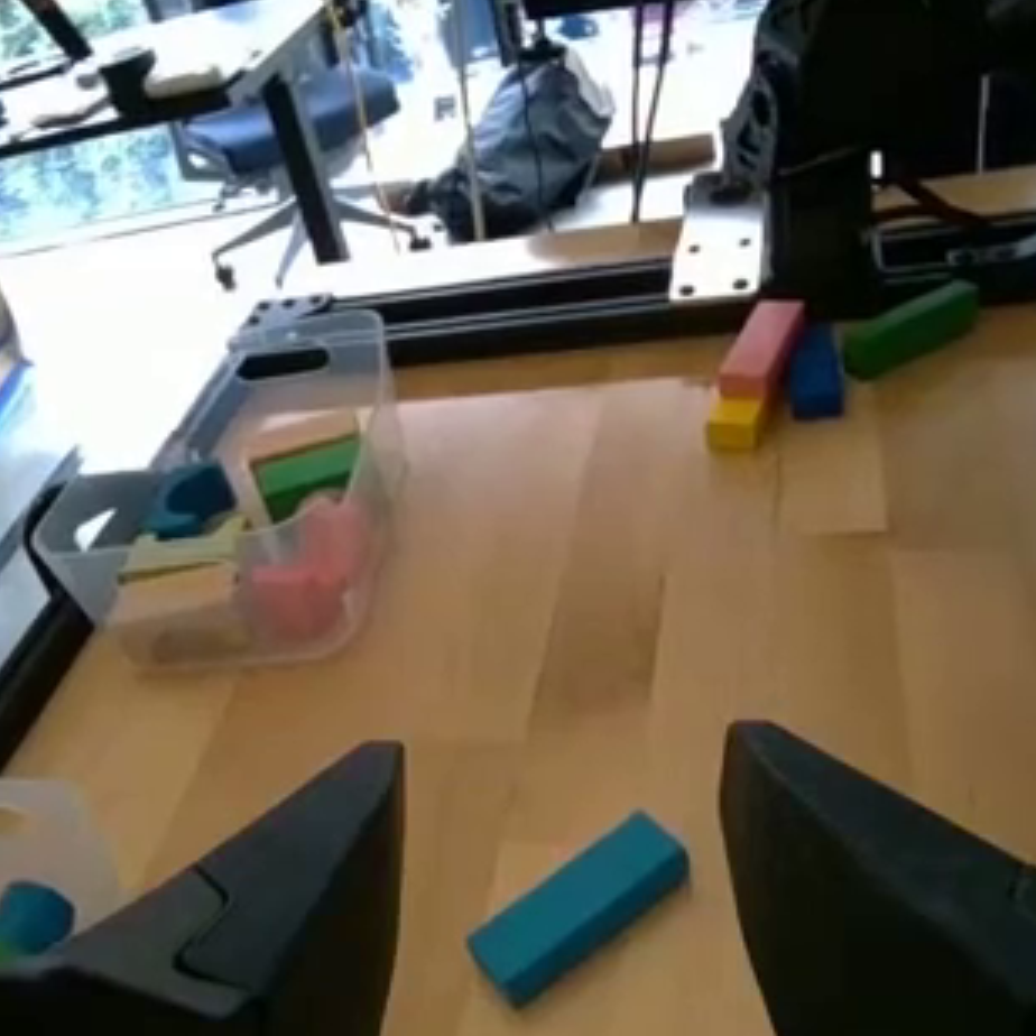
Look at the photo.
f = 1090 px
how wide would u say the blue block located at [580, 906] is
2.7 cm
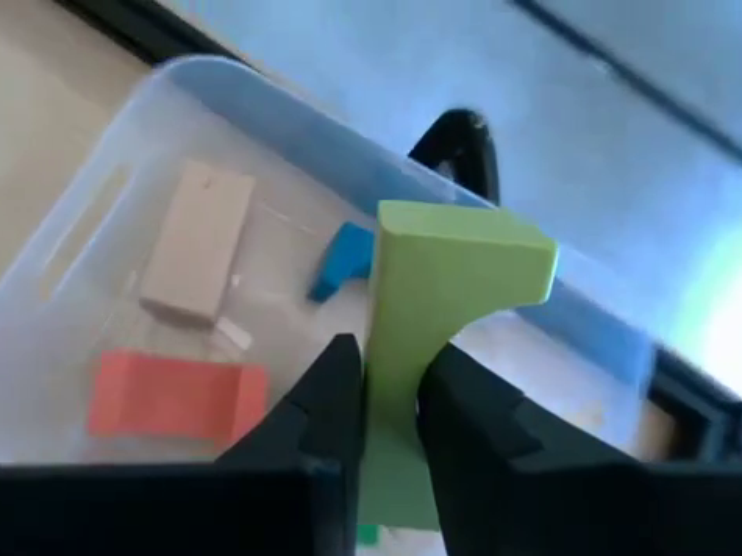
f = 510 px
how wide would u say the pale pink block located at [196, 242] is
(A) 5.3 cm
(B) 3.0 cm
B
